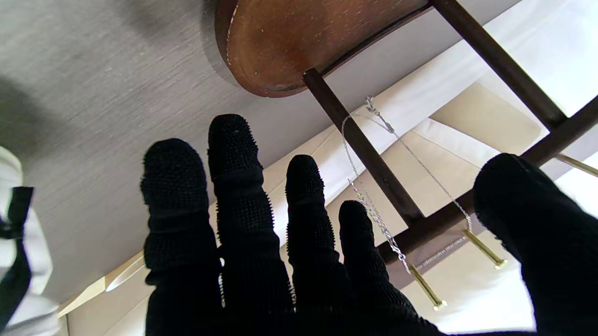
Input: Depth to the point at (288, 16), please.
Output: 14.1 cm.
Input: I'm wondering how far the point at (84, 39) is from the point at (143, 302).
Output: 37.3 cm.
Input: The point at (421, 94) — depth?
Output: 37.7 cm.
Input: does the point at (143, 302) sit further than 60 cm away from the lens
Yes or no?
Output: No.
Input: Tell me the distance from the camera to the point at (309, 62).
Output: 19.3 cm.
